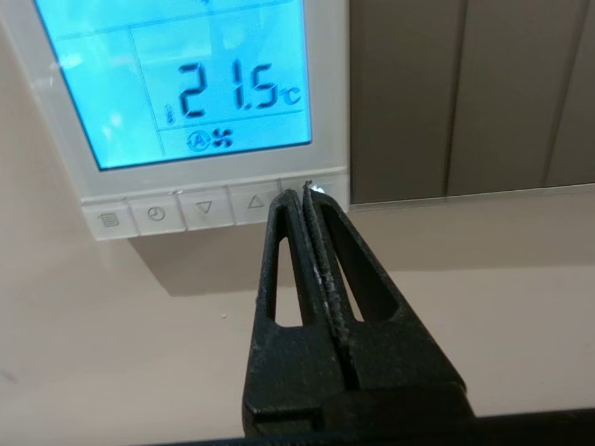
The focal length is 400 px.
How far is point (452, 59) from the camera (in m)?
0.11
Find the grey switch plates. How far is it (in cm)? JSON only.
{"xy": [495, 93], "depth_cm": 11.1}
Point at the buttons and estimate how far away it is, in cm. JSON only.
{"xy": [216, 207], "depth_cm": 13.1}
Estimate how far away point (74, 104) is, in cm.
11.2
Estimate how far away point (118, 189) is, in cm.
12.8
